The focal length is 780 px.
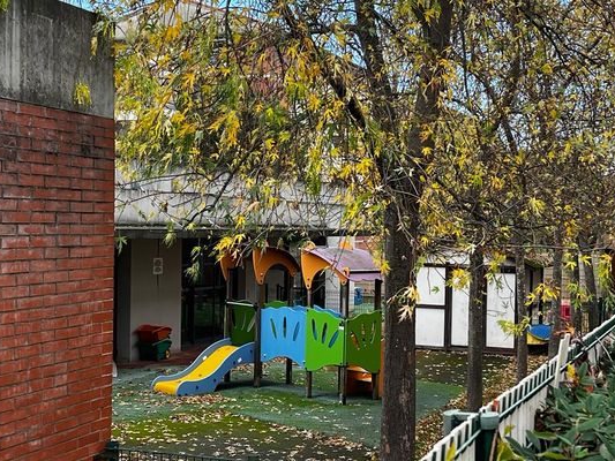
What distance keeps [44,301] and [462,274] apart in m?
4.06

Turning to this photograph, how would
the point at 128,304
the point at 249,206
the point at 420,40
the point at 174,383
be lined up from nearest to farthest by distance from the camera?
the point at 249,206 → the point at 420,40 → the point at 174,383 → the point at 128,304

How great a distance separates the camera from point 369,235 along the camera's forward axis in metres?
9.73

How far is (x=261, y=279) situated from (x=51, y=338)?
1091 centimetres

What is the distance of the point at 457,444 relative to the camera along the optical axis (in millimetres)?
3025

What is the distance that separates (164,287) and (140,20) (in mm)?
13667

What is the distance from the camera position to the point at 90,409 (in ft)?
16.8

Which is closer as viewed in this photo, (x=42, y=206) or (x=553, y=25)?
(x=42, y=206)

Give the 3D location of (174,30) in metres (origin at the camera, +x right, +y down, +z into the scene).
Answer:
(-0.90, -1.35, 5.25)

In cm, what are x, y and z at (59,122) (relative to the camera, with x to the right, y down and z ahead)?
(-155, -67, 482)

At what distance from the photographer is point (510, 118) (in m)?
11.0

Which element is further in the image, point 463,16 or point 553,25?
point 553,25

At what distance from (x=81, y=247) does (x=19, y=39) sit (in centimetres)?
134

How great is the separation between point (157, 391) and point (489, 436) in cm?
1181

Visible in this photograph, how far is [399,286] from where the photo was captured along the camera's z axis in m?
7.65

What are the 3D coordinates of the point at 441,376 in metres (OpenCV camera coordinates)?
(2.89, 3.15, 16.85)

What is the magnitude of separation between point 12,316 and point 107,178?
4.03 ft

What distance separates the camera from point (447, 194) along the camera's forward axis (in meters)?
8.04

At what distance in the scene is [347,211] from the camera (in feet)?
18.1

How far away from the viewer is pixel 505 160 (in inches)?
368

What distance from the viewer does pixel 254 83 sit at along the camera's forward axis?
711 centimetres

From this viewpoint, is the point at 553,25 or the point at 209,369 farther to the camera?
the point at 209,369

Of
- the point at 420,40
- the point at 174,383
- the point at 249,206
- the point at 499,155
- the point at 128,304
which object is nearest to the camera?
the point at 249,206
